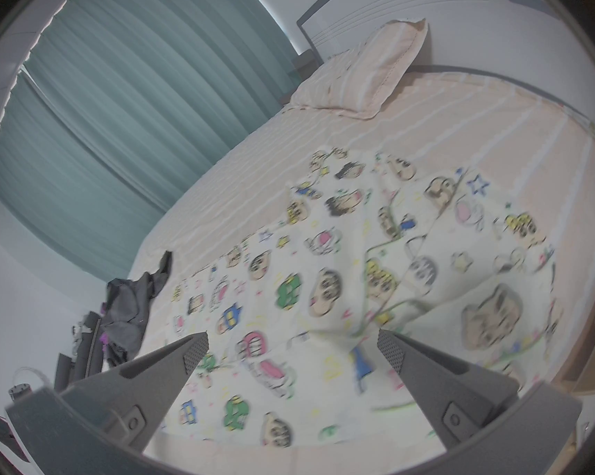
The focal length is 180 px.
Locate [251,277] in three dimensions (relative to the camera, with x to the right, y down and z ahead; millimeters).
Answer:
(-75, 64, 281)

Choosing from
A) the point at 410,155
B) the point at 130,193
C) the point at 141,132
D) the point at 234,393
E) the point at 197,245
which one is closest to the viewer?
the point at 234,393

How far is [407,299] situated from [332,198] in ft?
0.594

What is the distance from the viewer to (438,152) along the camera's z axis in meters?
0.232

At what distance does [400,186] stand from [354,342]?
20.1 cm

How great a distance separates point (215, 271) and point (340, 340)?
288mm

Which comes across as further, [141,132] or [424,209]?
[141,132]

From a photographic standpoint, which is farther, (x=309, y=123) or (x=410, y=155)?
(x=309, y=123)

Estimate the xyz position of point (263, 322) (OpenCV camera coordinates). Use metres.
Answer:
(-0.045, 0.112, 0.220)

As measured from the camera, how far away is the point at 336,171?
0.313 metres

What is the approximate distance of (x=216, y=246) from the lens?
407mm

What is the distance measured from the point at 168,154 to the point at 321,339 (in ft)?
5.555

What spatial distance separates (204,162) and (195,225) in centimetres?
104.7

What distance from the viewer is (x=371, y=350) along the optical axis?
118 mm

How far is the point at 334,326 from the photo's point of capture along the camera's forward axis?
0.169 m

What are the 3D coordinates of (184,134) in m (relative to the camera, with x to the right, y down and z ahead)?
(-0.883, -0.833, 1.161)

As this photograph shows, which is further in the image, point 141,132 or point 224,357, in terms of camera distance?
point 141,132

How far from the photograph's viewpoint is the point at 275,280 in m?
0.250

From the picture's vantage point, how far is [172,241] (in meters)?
0.663

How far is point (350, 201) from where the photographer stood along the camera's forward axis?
0.254m

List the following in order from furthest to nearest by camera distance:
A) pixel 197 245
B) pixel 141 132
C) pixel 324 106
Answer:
pixel 141 132
pixel 324 106
pixel 197 245

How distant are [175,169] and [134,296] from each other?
1.262 meters

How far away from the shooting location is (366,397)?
4.21 inches
